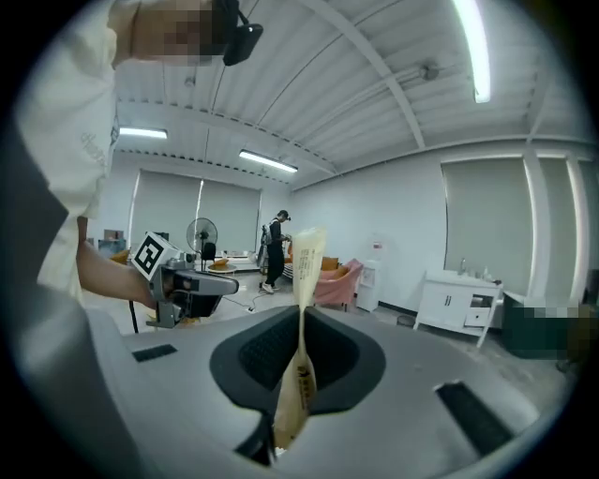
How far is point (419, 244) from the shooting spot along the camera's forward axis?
6.276ft

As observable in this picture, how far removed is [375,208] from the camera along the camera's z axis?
2.57 metres

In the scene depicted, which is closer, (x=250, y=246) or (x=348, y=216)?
(x=348, y=216)

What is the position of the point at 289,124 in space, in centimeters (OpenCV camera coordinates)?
(-16.7, -185.1, 187.7)

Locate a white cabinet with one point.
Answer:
[459,305]

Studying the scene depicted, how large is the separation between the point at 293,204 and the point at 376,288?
361.0 centimetres

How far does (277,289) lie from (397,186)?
3.24 m

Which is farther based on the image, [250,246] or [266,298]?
[250,246]

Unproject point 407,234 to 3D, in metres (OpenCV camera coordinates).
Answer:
(1.852, -0.071, 2.080)

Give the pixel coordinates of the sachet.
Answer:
[306, 280]

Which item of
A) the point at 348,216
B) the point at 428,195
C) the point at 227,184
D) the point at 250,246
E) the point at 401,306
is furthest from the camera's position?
the point at 250,246

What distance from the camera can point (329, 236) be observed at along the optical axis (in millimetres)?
3501

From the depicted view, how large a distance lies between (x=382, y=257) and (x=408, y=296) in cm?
82.7

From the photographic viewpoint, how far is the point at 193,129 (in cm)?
177.7

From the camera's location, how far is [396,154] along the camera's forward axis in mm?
1975

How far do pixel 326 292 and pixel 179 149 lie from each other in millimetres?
4247

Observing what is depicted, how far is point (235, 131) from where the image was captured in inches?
69.62

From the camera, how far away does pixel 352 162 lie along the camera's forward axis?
2.73 metres

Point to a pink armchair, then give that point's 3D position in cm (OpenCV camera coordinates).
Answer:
(339, 283), at (55.6, 61.1, 186.9)

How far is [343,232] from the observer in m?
3.17
